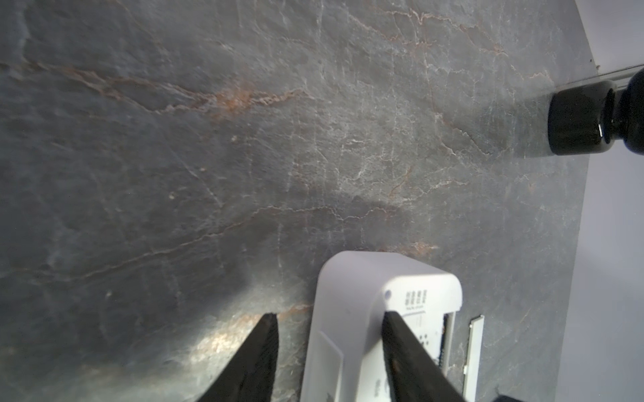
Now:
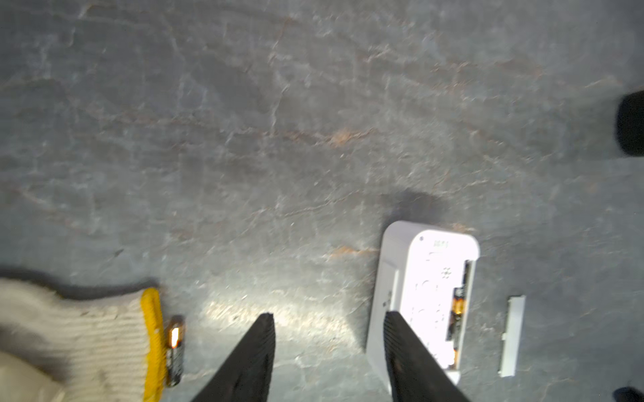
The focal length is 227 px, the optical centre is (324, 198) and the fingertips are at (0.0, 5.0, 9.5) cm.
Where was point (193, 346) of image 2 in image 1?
out of view
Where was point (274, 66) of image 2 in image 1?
out of view
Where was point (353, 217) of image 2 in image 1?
[262, 256]
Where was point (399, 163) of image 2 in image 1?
[342, 157]
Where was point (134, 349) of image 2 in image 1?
out of view
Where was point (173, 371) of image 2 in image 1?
out of view
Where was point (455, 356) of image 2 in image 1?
out of view
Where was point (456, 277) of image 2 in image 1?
[434, 346]
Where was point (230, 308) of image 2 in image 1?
out of view
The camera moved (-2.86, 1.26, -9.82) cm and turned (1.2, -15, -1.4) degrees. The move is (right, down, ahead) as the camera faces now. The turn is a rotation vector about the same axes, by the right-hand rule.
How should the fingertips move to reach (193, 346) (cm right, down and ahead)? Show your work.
Same point in image 1: out of view, so can't triangulate
Depth by eye ≈ 18.2 cm
Right of the camera ≈ -10.6 cm
Down from the camera ≈ 11.2 cm
Offset = (right, down, depth) - fingertips = (-10.6, 11.2, 18.2) - (0.0, 5.0, 9.5) = (-10.6, 6.2, 8.7) cm
Is that point where the fingertips would close? no
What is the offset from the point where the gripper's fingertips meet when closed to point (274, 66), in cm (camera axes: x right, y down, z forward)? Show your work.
Same point in image 1: out of view, so can't triangulate
Depth by eye ≈ 18.9 cm
Right of the camera ≈ -4.1 cm
Down from the camera ≈ -10.3 cm
Offset = (right, down, depth) - fingertips = (-4.1, -10.3, 18.9) - (0.0, 5.0, 9.5) = (-4.1, -15.3, 9.4) cm
Is that point where the fingertips would close? no
